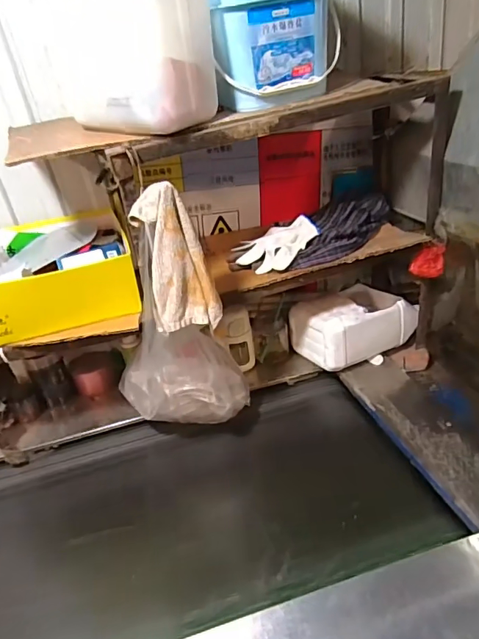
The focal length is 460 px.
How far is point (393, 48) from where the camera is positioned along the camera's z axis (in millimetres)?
1017

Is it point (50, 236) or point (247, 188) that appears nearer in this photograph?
point (50, 236)

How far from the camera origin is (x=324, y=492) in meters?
0.808

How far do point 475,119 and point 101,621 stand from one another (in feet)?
3.327

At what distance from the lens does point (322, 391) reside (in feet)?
3.344

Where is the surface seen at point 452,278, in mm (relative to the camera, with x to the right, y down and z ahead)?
(450, -86, 983)

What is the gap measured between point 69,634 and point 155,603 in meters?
0.127

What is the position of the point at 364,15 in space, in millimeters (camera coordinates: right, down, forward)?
(262, -640, 977)

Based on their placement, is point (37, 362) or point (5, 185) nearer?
point (5, 185)

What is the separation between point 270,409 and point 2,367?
1.955 ft

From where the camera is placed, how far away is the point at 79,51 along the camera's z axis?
850 millimetres

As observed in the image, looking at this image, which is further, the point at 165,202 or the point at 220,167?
the point at 220,167

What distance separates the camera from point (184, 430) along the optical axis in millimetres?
967

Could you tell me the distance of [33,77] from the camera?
87.2 centimetres

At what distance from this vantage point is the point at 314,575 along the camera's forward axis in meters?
0.669

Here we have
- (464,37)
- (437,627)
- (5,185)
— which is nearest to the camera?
(437,627)

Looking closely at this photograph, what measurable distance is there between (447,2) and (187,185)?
687mm

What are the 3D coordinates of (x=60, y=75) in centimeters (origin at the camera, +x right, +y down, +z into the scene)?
(-33.3, -45.5, 86.6)

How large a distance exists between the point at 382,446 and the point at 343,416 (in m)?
0.102

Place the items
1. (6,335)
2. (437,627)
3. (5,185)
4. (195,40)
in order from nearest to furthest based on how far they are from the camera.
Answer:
(437,627) → (195,40) → (6,335) → (5,185)

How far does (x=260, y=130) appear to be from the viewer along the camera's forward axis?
2.452ft

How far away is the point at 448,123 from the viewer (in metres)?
0.849

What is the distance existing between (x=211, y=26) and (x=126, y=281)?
0.435 meters
